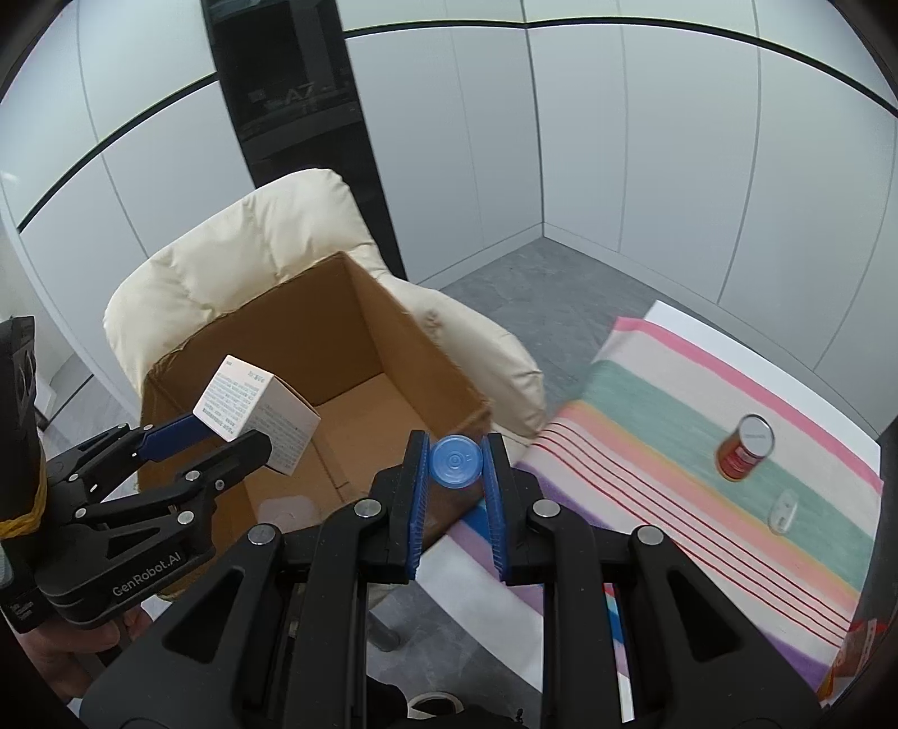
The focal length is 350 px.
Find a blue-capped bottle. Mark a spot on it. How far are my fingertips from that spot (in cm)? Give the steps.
Where the fingertips would meet: at (453, 448), depth ≈ 12.9 cm
Blue-capped bottle: at (455, 460), depth ≈ 11.5 cm
Forward = object depth − fingertip depth = 11.5 − 12.9 = -1.4 cm
Right of the fingertips ≈ 0.0 cm
Down from the fingertips ≈ 0.0 cm
Distance = √(forward² + right² + down²) = √((-1.4)² + 0.0² + 0.0²) = 1.4 cm
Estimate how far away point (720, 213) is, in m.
0.79
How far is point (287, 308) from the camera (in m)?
0.38
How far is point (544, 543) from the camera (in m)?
0.07
